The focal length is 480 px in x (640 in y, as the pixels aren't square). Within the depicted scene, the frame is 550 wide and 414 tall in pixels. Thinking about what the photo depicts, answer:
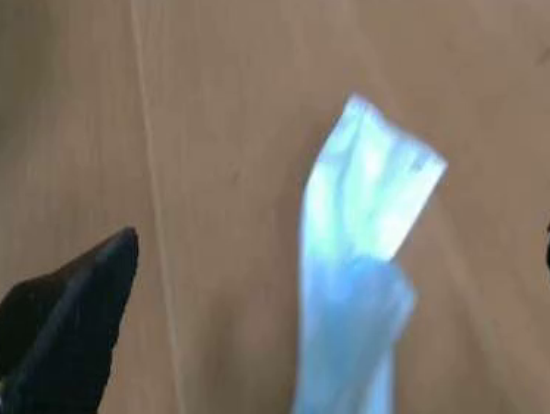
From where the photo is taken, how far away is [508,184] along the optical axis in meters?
0.234

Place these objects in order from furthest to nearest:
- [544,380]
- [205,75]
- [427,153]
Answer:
[205,75] → [427,153] → [544,380]

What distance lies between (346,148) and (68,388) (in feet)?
0.595

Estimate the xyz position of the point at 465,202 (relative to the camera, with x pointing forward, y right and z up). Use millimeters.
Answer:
(236, 96, 2)

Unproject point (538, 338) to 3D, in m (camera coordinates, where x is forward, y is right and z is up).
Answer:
(0.202, 0.117, -0.043)

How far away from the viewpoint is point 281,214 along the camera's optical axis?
0.256 m

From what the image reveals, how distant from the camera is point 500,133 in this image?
247mm

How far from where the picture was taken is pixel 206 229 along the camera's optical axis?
263mm

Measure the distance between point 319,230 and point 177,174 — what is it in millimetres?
96

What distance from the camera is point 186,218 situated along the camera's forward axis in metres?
0.268

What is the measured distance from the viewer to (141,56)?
1.085ft

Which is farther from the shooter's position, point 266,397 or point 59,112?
point 59,112

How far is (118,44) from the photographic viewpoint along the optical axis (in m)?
0.341

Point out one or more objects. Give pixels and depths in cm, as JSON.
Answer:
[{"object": "pale blue wrapper", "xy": [358, 320], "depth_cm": 21.3}]

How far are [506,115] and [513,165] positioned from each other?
0.080ft

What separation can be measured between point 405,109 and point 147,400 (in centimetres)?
17.8

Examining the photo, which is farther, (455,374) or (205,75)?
(205,75)

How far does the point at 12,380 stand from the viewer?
72 mm
